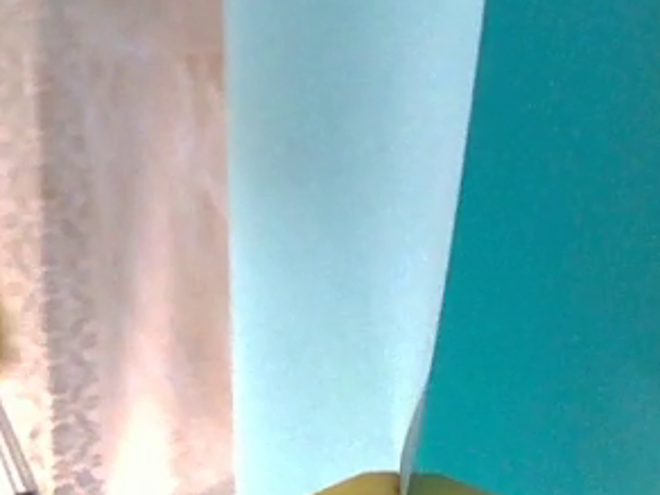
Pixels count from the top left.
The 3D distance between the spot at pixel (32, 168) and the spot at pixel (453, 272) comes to 34.3 cm.
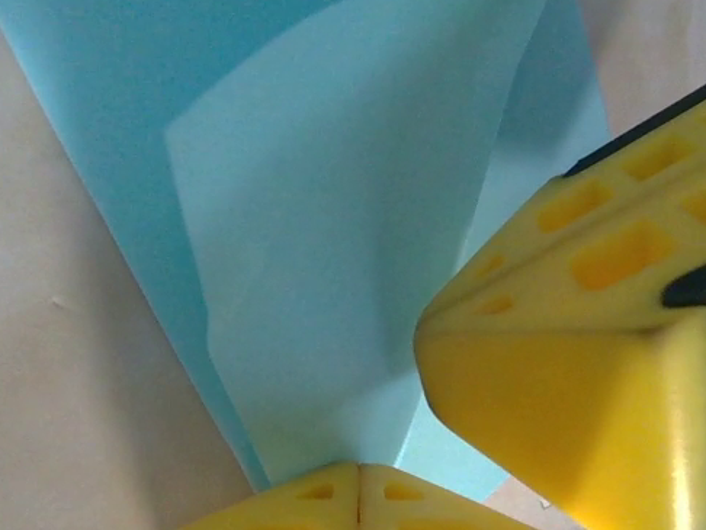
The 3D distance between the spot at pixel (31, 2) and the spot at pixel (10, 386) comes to 4.5 cm.
